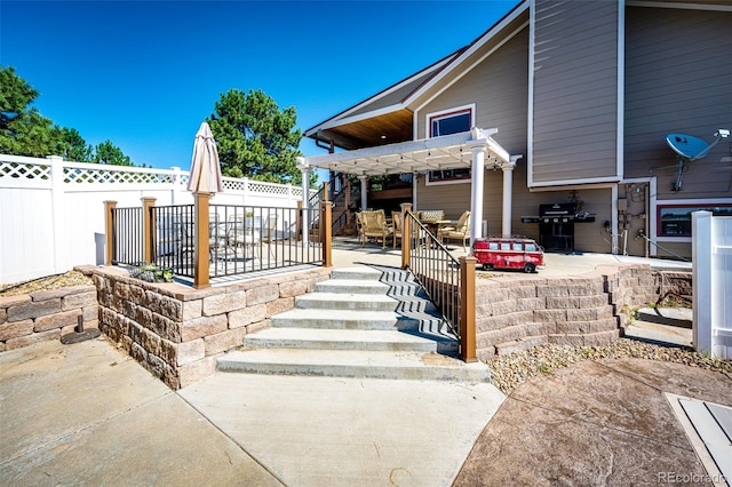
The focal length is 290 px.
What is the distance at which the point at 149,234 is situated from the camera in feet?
14.6

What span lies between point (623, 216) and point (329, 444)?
323 inches

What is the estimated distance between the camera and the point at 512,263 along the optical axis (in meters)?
4.70

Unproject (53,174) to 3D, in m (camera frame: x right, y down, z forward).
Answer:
(-5.36, -1.19, 5.05)

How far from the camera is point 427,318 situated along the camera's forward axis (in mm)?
3678

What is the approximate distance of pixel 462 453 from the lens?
2049mm

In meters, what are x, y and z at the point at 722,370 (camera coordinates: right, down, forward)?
(4.03, 1.44, 3.34)

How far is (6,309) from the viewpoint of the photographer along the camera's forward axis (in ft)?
12.7

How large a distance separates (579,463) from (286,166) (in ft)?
66.1

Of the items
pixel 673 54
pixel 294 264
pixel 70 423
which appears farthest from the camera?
pixel 673 54

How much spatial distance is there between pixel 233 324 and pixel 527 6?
9873mm

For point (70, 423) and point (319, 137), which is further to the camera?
point (319, 137)

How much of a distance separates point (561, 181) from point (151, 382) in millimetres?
8507

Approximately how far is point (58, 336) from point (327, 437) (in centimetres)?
467

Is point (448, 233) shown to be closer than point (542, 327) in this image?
No

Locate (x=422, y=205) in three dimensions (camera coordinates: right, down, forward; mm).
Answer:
(1829, -1238, 9531)

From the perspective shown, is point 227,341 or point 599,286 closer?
point 227,341

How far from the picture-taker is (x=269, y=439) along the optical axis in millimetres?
2184

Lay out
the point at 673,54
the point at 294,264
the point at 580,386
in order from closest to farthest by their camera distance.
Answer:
the point at 580,386
the point at 294,264
the point at 673,54

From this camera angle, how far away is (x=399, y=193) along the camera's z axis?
36.4 ft

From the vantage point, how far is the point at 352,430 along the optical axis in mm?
2268

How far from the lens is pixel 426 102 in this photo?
366 inches

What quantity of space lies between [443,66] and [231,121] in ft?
46.6
